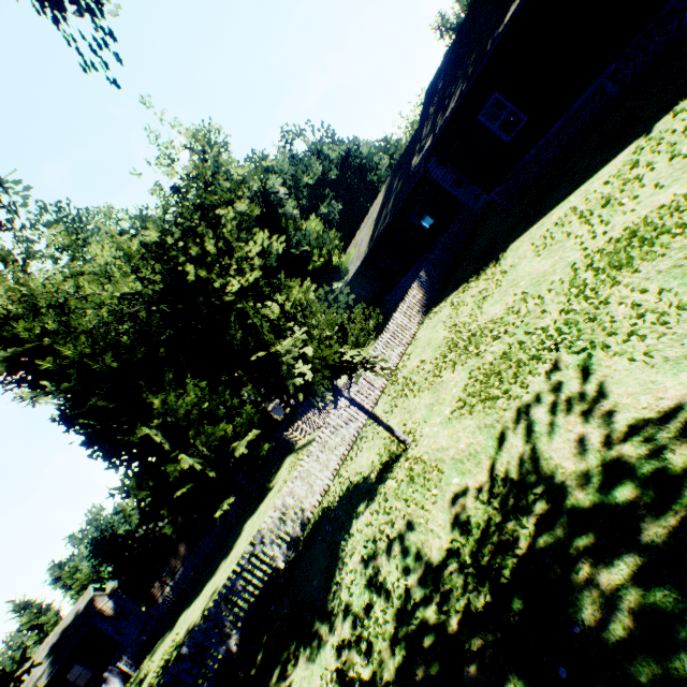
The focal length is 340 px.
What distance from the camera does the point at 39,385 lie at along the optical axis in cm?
2169

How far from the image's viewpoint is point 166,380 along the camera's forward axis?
23656mm

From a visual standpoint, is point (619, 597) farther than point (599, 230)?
No

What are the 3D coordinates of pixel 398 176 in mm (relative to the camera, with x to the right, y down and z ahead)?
(3832, -11571, 23812)

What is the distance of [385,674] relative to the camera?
462 centimetres

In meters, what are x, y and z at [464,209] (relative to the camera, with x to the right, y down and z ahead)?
(7.15, -7.91, 20.33)

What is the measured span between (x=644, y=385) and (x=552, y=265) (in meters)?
4.53

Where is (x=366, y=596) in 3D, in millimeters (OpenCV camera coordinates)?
(418, 4574, 6215)

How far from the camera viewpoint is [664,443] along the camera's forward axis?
3.36 metres

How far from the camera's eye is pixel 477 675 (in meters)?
3.53

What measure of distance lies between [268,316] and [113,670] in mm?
31226

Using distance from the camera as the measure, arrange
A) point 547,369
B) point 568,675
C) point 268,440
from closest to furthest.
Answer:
point 568,675 < point 547,369 < point 268,440

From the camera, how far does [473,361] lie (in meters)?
8.09

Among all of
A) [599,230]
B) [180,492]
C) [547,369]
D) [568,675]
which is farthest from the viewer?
[180,492]

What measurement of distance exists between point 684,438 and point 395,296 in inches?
1034

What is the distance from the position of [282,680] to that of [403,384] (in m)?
7.95

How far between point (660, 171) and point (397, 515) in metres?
8.08

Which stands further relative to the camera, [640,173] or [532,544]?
[640,173]

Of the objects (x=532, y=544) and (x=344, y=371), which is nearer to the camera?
(x=532, y=544)

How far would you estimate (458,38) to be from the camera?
50.3ft

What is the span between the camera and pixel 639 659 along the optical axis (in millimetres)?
2516

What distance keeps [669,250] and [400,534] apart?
612 cm

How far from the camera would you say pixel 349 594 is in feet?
20.5
